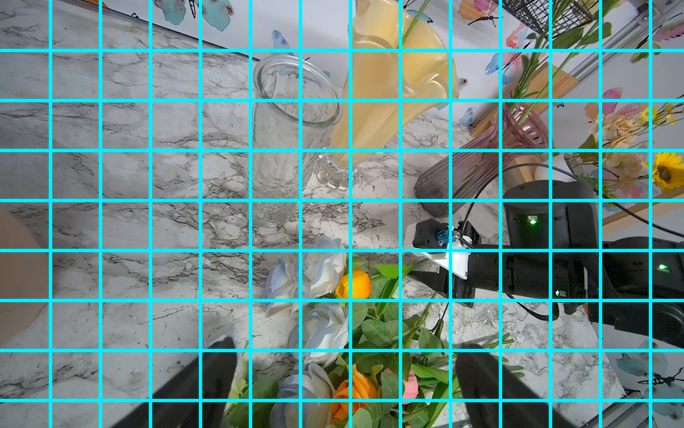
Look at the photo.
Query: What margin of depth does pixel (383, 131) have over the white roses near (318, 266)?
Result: roughly 1.8 in
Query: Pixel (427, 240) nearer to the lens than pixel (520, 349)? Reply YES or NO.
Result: YES
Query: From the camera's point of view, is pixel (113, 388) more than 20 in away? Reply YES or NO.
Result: NO
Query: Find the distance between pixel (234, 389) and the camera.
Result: roughly 8.2 in
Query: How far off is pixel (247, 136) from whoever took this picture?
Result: roughly 15.7 in
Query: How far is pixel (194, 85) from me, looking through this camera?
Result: roughly 15.7 in
